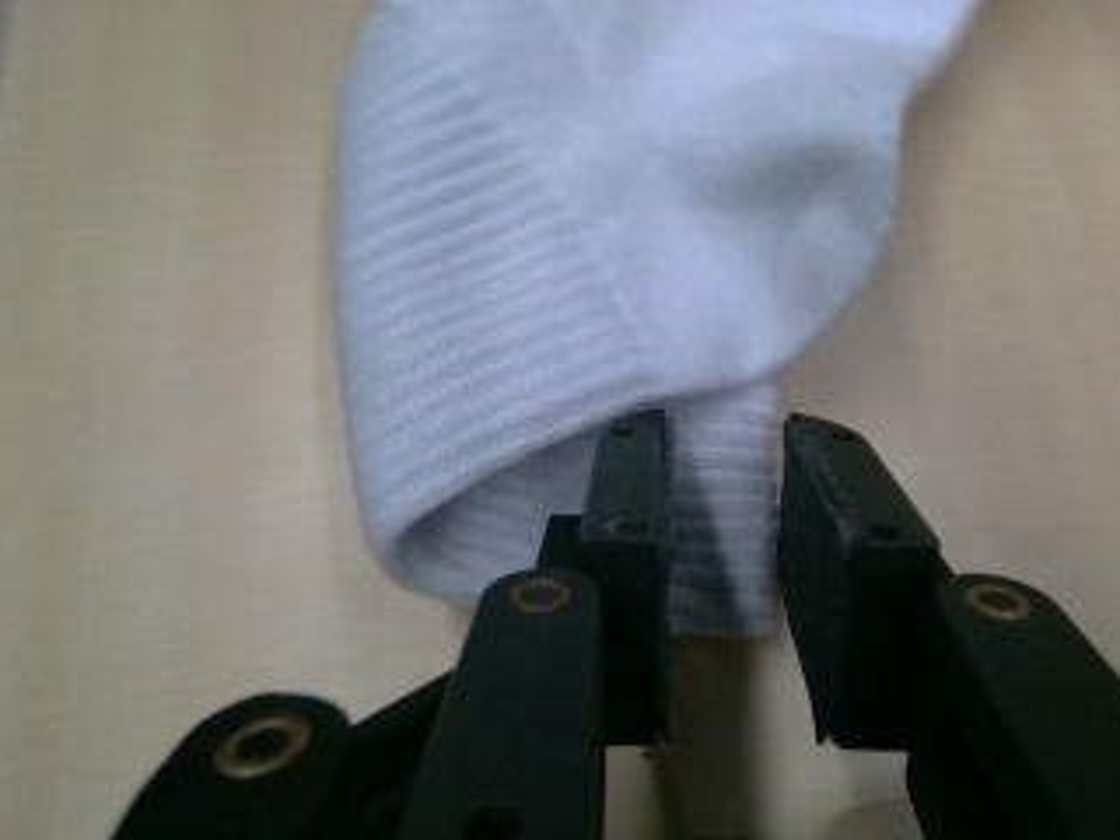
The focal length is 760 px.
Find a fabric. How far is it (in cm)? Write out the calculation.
Pixel: (621, 159)
Edge pixels: (337, 303), (834, 317)
Size in the image = sqrt((834 - 337)**2 + (317 - 303)**2) = 497 px
Real size ~ 6.6 cm
Depth = focal length * real size / size in the image = 760 * 6.6 / 497 = 10.1 cm
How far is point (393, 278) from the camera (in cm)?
9.8
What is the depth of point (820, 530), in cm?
7.8
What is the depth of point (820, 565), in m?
0.078
